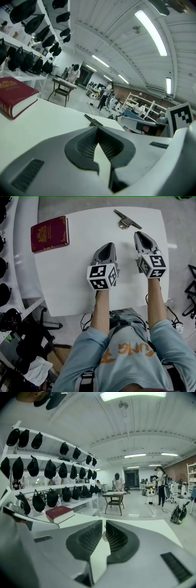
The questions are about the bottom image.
camera range to the book at x=59, y=513 = 0.33 m
camera-to-spot at pixel x=141, y=503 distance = 2.15 m
true distance the book at x=59, y=513 to the spot at pixel x=125, y=440 = 3.18 m
more remote of the spot at pixel x=120, y=453 and the spot at pixel x=68, y=499 = the spot at pixel x=120, y=453
the spot at pixel x=151, y=449 z-depth = 2.08 m
the spot at pixel x=132, y=506 camera distance = 1.99 m
closer to viewer the spot at pixel x=125, y=440 vs the spot at pixel x=118, y=456 = the spot at pixel x=125, y=440
distance the spot at pixel x=120, y=453 to the spot at pixel x=68, y=499 = 3.85 m
